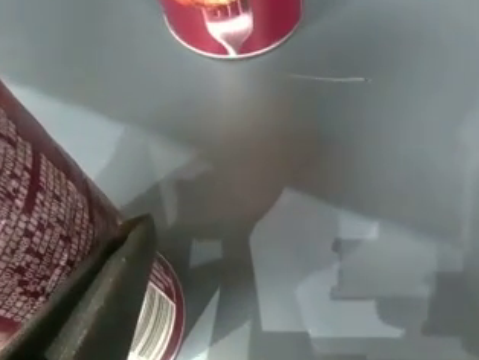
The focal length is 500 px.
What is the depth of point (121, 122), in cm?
22.1
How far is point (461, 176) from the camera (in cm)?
21.1
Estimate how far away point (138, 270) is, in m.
0.108
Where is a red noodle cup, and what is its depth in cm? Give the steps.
Position in the image: (231, 11)
Endpoints: (165, 16), (301, 16)
Apparent span = 301 - 165 = 136 px
Actual span ≈ 6.1 cm
Distance from the camera = focal length × actual span / apparent span = 500 × 6.1 / 136 = 22.4 cm
